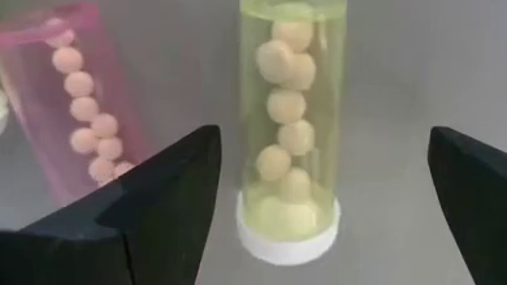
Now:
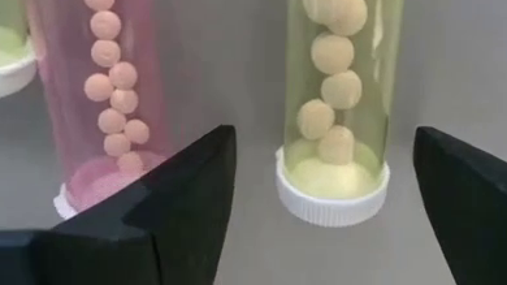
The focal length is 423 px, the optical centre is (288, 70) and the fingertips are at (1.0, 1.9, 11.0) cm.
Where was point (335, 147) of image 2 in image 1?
[292, 187]
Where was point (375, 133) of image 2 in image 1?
[327, 174]
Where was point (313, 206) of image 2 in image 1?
[270, 245]
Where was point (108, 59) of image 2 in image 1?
[87, 114]
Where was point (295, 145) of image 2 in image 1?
[255, 187]
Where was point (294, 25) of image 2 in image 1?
[247, 83]
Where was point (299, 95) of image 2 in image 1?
[257, 142]
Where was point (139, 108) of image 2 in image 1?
[124, 152]
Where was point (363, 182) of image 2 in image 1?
[317, 219]
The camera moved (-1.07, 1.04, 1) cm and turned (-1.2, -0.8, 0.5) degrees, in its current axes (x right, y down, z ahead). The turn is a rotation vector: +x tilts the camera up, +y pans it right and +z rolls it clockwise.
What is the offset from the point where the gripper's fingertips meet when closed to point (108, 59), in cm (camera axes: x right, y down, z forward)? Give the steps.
In image 1: (87, 114)
Lens distortion: small
Corrected for the turn = (87, 114) rotated by (1.2, 0.8, -0.5) degrees = (95, 107)
Disparity in y = 107 - 59 = 48 px
Pixels from centre = 107 - 70 = 37 px
Depth = (focal length * move down - pixels from centre * move ahead) / disparity = (423 * 1.04 - 37 * 1) / 48 = (439.92 - 37) / 48 = 402.92 / 48 = 8.4 cm
Right of the camera = (x - centre x) * depth / focal length = (108 - 288) * 8.4 / 423 = -3.6 cm
Down from the camera = (y - centre y) * depth / focal length = (59 - 70) * 8.4 / 423 = -0.2 cm
Offset = (right, down, depth) - fingertips = (-3.6, -0.2, 8.4) - (1.0, 1.9, 11.0) = (-4.6, -2.1, -2.6) cm
If I closed now, would that point be between the fingertips? no
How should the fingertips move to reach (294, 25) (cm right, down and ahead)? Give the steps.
In image 1: (247, 83)
Lens distortion: small
Corrected for the turn = (247, 83) rotated by (1.2, 0.8, -0.5) degrees = (253, 74)
Disparity in y = 74 - 25 = 49 px
Pixels from centre = 74 - 70 = 4 px
Depth = (focal length * move down - pixels from centre * move ahead) / disparity = (423 * 1.04 - 4 * 1) / 49 = (439.92 - 4) / 49 = 435.92 / 49 = 8.9 cm
Right of the camera = (x - centre x) * depth / focal length = (294 - 288) * 8.9 / 423 = 0.1 cm
Down from the camera = (y - centre y) * depth / focal length = (25 - 70) * 8.9 / 423 = -0.9 cm
Offset = (right, down, depth) - fingertips = (0.1, -0.9, 8.9) - (1.0, 1.9, 11.0) = (-0.9, -2.8, -2.1) cm
If I closed now, would that point be between the fingertips? no
